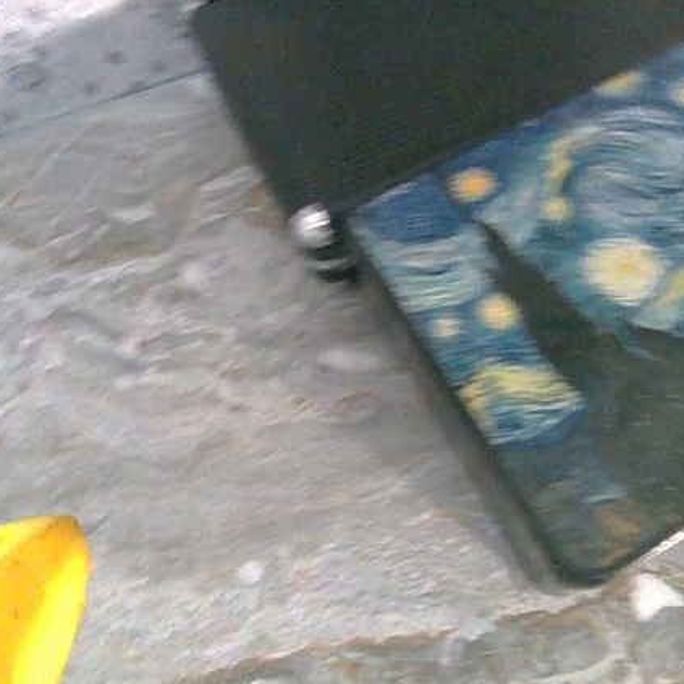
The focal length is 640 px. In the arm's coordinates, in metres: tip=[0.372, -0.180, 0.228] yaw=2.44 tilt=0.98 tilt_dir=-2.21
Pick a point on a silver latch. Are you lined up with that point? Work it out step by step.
Silver latch: at (312, 227)
Where the gripper would land if lowered vertically: (444, 635)
Gap right in the image ≈ -0.054 m
Gap up in the image ≈ 0.176 m
Image right, in the arm's axes = (cos(yaw), sin(yaw)) = (cos(2.44), sin(2.44)) = (-0.764, 0.645)
Image up, in the arm's axes = (-sin(yaw), cos(yaw)) = (-0.645, -0.764)
Move = gap right · image right + gap up · image up = -0.054 · (-0.764, 0.645) + 0.176 · (-0.645, -0.764) = (-0.072, -0.169) m
Target = tip + move = (0.372, -0.180) + (-0.072, -0.169) = (0.300, -0.349) m
Length of the move = √((-0.072)² + (-0.169)²) = 0.184 m
Lined up (within 0.02 m)? 0.184 ≥ 0.02, so no
